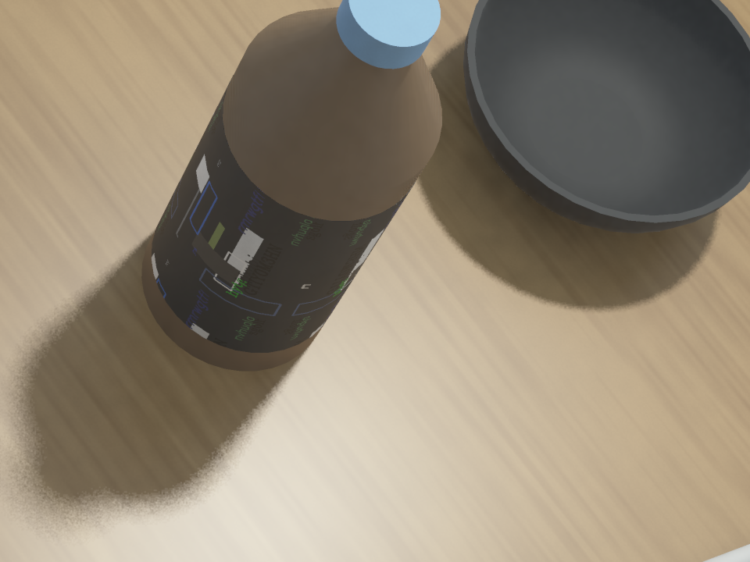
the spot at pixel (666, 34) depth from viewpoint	1.167 meters
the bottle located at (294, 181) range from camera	0.952 meters
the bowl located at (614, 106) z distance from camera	1.163 meters
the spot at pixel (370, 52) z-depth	0.919 meters
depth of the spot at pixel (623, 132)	1.158 meters
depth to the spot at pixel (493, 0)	1.131 meters
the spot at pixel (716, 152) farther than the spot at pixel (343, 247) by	0.162 meters
